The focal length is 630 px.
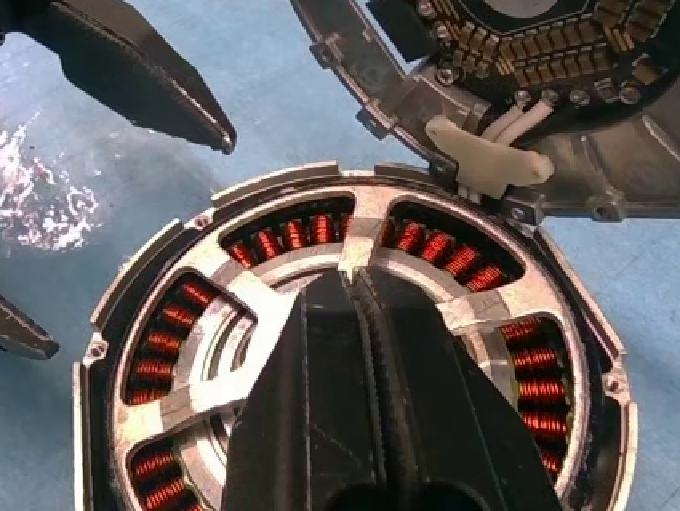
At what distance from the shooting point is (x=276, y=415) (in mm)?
65

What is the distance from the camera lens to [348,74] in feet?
0.42

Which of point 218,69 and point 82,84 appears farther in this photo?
point 218,69

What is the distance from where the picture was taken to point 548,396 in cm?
11.4

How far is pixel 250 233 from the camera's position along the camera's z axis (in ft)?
0.45

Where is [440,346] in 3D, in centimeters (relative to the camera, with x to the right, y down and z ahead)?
(1.2, 1.1, 7.7)

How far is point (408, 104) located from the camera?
0.408ft

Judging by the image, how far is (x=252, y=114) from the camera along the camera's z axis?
0.20 metres

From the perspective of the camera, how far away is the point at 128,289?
12.8 centimetres

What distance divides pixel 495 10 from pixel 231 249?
70mm

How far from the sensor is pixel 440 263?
0.430 feet

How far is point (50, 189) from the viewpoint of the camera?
190mm

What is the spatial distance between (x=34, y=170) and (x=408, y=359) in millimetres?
167

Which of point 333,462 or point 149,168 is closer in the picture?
point 333,462

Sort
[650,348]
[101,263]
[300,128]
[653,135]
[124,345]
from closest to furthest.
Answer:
[653,135] → [124,345] → [650,348] → [101,263] → [300,128]

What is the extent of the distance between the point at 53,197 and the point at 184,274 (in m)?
0.09

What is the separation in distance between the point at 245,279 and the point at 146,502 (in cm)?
4.5

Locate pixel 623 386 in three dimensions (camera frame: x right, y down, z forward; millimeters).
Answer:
(46, 21, 109)

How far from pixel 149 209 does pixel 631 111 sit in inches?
5.21

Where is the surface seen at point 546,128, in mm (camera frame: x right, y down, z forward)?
(35, -22, 109)

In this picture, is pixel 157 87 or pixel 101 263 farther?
pixel 101 263

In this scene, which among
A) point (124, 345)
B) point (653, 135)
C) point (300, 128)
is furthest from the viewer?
point (300, 128)

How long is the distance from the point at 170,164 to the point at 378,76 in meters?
0.09
